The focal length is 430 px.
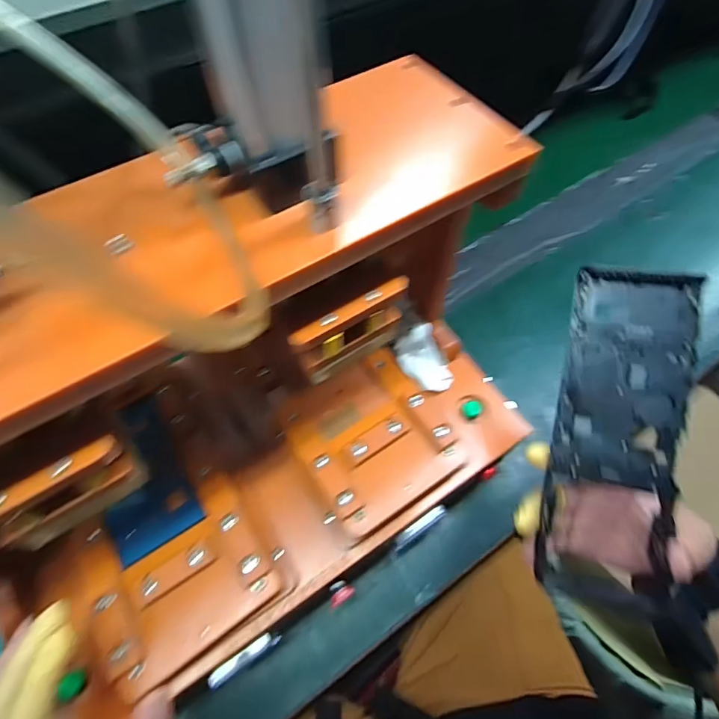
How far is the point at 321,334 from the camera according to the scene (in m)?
0.24

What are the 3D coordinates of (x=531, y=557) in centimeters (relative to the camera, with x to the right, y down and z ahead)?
(12.1, 13.9, 30.5)

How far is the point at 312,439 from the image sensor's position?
0.36 m

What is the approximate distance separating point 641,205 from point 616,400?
0.62m

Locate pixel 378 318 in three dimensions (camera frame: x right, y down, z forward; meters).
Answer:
(0.012, -0.026, 0.268)

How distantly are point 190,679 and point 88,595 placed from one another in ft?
0.31

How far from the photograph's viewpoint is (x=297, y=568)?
0.35m

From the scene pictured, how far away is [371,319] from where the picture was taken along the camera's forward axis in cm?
26.4

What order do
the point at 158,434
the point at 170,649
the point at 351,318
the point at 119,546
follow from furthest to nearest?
the point at 158,434, the point at 119,546, the point at 170,649, the point at 351,318

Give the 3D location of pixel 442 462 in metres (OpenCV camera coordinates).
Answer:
(0.069, 0.086, 0.364)

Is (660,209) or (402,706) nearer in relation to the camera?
(402,706)

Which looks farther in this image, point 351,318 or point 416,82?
point 416,82

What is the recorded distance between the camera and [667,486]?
28.7 centimetres

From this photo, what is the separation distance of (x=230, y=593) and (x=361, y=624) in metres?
0.19

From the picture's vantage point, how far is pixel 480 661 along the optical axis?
1.793ft

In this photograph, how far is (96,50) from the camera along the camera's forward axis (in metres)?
0.23

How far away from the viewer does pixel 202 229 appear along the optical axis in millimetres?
209

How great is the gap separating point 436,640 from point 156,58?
0.67m

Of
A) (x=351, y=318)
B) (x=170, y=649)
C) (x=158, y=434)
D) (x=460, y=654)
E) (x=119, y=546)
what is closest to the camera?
(x=351, y=318)

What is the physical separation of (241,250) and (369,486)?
22.2 centimetres

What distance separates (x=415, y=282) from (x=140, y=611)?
34.6cm

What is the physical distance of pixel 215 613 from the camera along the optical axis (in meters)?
0.31

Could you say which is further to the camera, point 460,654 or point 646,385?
point 460,654
